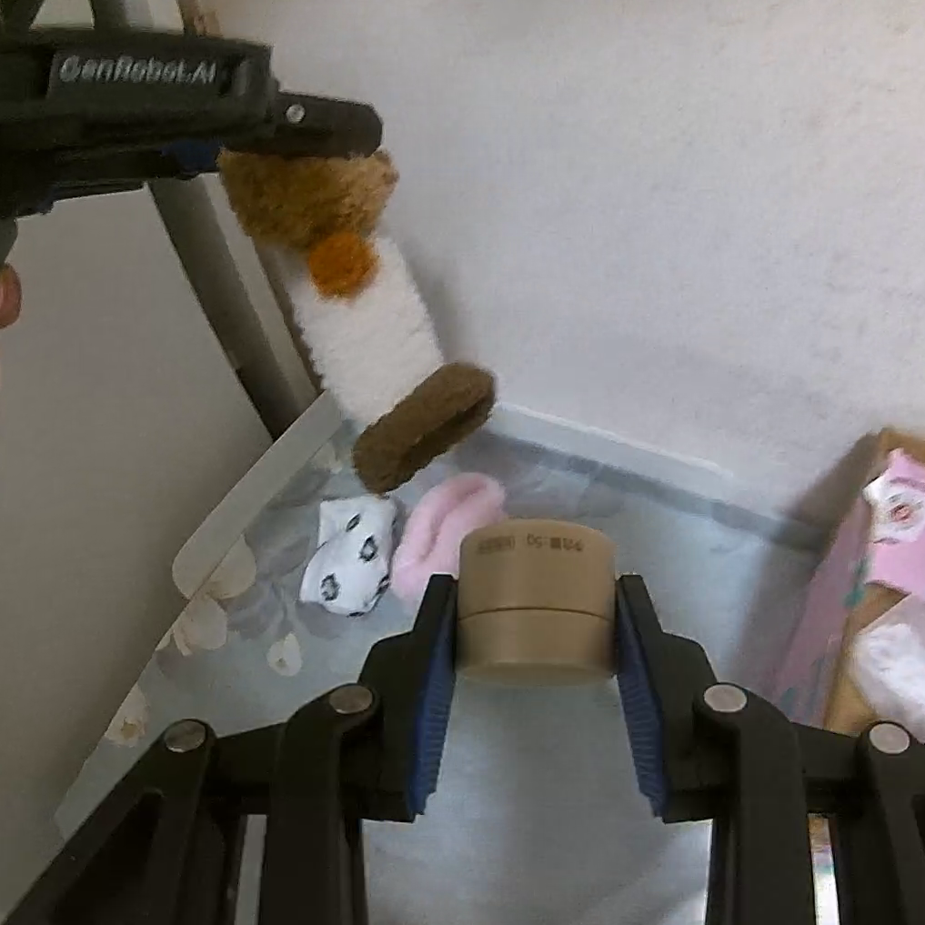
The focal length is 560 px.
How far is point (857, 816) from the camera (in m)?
0.053
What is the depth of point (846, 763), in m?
0.061
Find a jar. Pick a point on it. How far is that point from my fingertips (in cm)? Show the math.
Where the fingertips would meet: at (534, 591), depth ≈ 12.9 cm
Jar: at (537, 598), depth ≈ 10.1 cm
Ahead = object depth - fingertip depth = 10.1 - 12.9 = -2.8 cm
Right of the fingertips ≈ 0.0 cm
Down from the fingertips ≈ -0.7 cm
Distance = sqrt(ahead^2 + right^2 + down^2) = sqrt((-2.8)^2 + 0.0^2 + (-0.7)^2) = 2.9 cm
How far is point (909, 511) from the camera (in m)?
0.235
